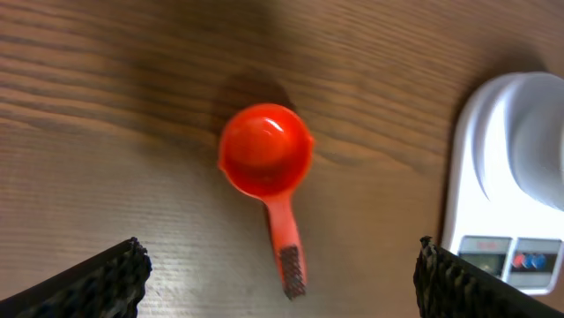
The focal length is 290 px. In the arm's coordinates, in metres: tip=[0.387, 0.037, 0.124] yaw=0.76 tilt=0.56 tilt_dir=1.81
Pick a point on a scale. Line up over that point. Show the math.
Scale: at (504, 220)
Spot straight below the gripper: (231, 207)
Gap right in the picture ≈ 0.257 m
Gap up in the picture ≈ -0.018 m
Picture right, in the arm's axes = (cos(yaw), sin(yaw)) = (cos(0.76), sin(0.76)) = (0.725, 0.689)
Picture up, in the arm's axes = (-sin(yaw), cos(yaw)) = (-0.689, 0.725)
Move = gap right · picture right + gap up · picture up = 0.257 · (0.725, 0.689) + (-0.018) · (-0.689, 0.725) = (0.199, 0.164) m
Target = tip + move = (0.387, 0.037) + (0.199, 0.164) = (0.586, 0.201) m
Distance to move = √(0.199² + 0.164²) = 0.258 m
Lined up before the move (within 0.02 m)? 0.258 ≥ 0.02, so no
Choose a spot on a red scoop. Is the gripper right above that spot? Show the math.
Red scoop: at (267, 140)
Spot straight below the gripper: (231, 207)
Gap right in the picture ≈ 0.024 m
Gap up in the picture ≈ 0.050 m
Picture right, in the arm's axes = (cos(yaw), sin(yaw)) = (cos(0.76), sin(0.76)) = (0.725, 0.689)
Picture up, in the arm's axes = (-sin(yaw), cos(yaw)) = (-0.689, 0.725)
Move = gap right · picture right + gap up · picture up = 0.024 · (0.725, 0.689) + 0.050 · (-0.689, 0.725) = (-0.017, 0.053) m
Target = tip + move = (0.387, 0.037) + (-0.017, 0.053) = (0.370, 0.090) m
Distance to move = √((-0.017)² + 0.053²) = 0.056 m
Lined up (within 0.02 m)? 0.056 ≥ 0.02, so no
